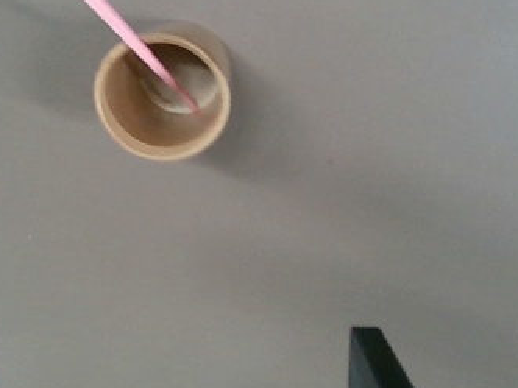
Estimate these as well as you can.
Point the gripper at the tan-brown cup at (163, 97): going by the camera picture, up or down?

Up.

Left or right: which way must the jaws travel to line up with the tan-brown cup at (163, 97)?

Left.

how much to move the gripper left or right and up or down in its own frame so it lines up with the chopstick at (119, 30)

Left: 1.8 in and up: 3.5 in.

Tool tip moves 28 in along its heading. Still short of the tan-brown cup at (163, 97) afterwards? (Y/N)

N.

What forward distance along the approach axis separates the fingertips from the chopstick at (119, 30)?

8.1 in.

